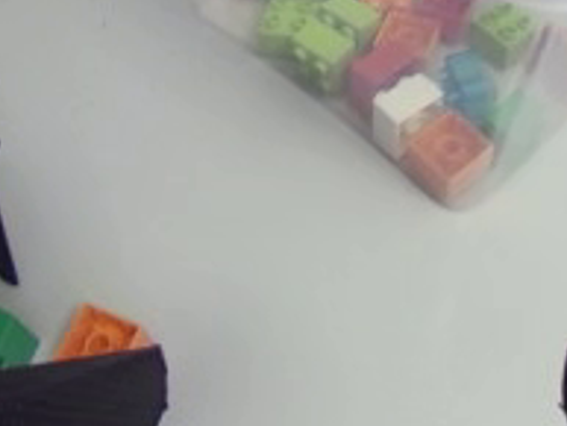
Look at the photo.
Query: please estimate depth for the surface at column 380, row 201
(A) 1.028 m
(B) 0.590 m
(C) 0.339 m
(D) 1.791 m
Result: C
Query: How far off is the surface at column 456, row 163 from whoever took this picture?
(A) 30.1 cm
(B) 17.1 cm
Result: A
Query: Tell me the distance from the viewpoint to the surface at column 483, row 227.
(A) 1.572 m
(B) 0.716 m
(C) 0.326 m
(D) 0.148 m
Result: C
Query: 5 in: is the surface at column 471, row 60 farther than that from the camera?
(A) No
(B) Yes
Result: B
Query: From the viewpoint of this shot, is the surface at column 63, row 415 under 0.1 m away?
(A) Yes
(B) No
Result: A
